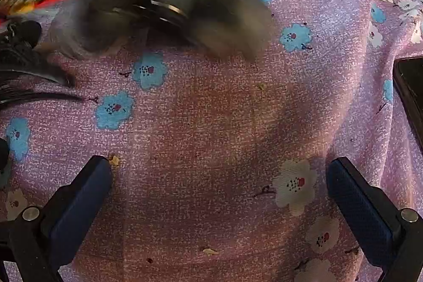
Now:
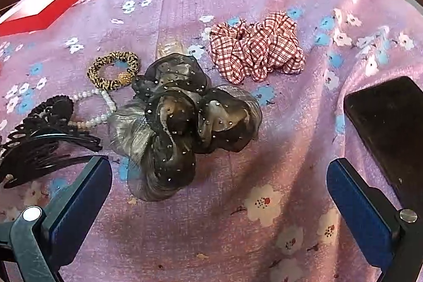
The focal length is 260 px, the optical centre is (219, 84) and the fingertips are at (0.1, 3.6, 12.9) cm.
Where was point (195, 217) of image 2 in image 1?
[201, 194]
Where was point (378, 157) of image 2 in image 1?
out of view
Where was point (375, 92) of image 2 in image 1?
out of view
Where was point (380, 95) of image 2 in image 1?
out of view
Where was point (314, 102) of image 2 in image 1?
[360, 58]
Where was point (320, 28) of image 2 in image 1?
out of view
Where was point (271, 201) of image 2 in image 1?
[306, 183]
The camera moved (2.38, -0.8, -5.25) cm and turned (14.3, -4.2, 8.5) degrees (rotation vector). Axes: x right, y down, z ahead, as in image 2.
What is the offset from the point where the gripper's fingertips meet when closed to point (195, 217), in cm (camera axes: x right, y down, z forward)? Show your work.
Same point in image 1: (201, 194)
Lens distortion: too large to triangulate
Depth ≈ 14.5 cm
Right of the camera ≈ -1.5 cm
Down from the camera ≈ 8.2 cm
From the fingertips = (right, down, depth) - fingertips = (-1.5, 8.2, 14.5) - (0.1, 3.6, 12.9) = (-1.6, 4.6, 1.6) cm
Is that point where the fingertips would close? no
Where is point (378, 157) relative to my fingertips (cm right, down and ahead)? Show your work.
Same point in image 1: out of view, so can't triangulate
Depth ≈ 14.4 cm
Right of the camera ≈ 10.5 cm
Down from the camera ≈ 4.8 cm
From the fingertips = (right, down, depth) - fingertips = (10.5, 4.8, 14.4) - (0.1, 3.6, 12.9) = (10.4, 1.2, 1.5) cm
Is that point where the fingertips would close? no
